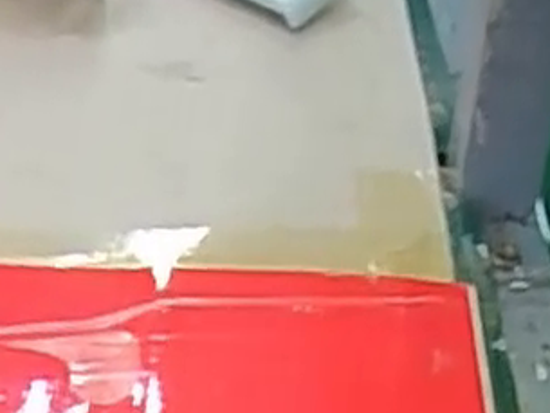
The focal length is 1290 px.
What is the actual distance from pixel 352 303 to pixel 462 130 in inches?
2.85

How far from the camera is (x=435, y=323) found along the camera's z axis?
40.9cm

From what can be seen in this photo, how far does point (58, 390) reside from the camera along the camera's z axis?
39.0cm

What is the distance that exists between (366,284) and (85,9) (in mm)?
214

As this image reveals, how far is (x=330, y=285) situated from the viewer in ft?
1.377

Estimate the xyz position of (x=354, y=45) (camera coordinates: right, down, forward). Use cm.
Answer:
(3.1, -6.3, 50.5)

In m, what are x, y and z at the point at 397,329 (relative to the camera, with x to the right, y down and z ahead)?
(0.039, 0.039, 0.404)

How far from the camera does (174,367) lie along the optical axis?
0.392m

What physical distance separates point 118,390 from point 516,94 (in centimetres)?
15.5

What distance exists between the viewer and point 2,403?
1.268ft

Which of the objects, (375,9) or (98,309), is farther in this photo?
(375,9)

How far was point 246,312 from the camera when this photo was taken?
409 millimetres

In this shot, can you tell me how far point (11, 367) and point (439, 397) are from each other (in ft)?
0.429

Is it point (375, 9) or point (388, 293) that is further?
point (375, 9)

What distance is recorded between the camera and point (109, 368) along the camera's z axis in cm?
39.5

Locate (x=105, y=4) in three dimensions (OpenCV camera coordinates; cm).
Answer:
(-7.3, -8.7, 56.1)

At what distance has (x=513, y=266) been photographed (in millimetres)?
434

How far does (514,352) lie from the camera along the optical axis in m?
0.410

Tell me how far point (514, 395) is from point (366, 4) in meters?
0.197

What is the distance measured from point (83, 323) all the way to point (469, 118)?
0.144 metres
